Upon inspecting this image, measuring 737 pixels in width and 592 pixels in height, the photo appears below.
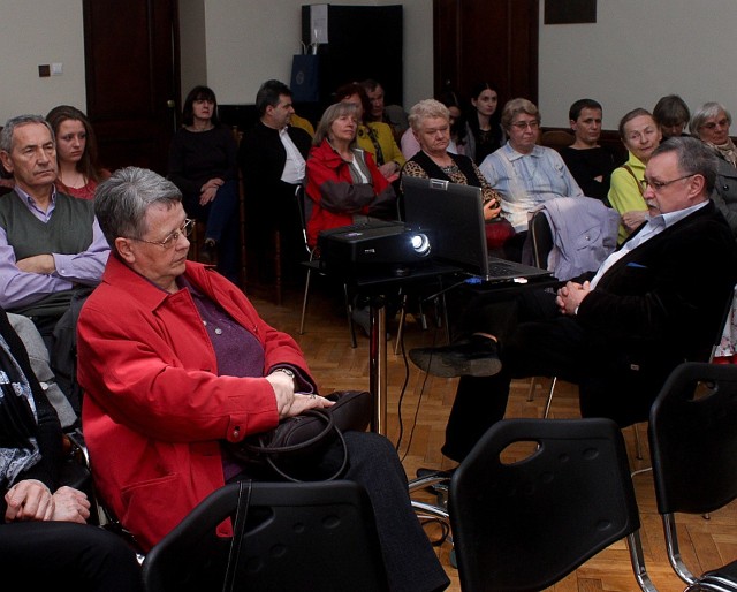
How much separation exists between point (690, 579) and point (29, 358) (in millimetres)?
1704

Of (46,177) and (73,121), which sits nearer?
(46,177)

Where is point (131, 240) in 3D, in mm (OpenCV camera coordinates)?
(-567, -134, 2645)

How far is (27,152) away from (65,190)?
1.53ft

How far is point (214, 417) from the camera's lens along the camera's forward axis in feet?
8.13

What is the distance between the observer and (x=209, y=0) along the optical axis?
8.97m

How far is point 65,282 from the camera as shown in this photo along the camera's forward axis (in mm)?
3648

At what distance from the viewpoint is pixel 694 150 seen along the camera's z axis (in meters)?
3.46

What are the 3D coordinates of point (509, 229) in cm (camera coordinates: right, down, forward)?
(68, -32, 534)

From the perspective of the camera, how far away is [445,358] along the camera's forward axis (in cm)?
336

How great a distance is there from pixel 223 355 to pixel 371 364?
88 centimetres

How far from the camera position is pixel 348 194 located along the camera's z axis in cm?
565

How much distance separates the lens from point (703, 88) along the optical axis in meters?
7.20

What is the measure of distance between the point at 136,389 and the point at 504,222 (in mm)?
3206

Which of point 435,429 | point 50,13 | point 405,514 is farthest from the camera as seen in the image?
point 50,13

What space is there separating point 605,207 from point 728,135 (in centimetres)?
178

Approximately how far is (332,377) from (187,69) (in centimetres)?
501

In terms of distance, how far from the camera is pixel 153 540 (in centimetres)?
245

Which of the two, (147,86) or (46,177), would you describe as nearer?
(46,177)

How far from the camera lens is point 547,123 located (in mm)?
8500

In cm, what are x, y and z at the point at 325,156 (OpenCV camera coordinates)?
(-23, -74, 582)

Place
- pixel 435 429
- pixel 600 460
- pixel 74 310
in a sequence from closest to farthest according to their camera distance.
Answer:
pixel 600 460
pixel 74 310
pixel 435 429

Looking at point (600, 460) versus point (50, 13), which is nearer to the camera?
point (600, 460)
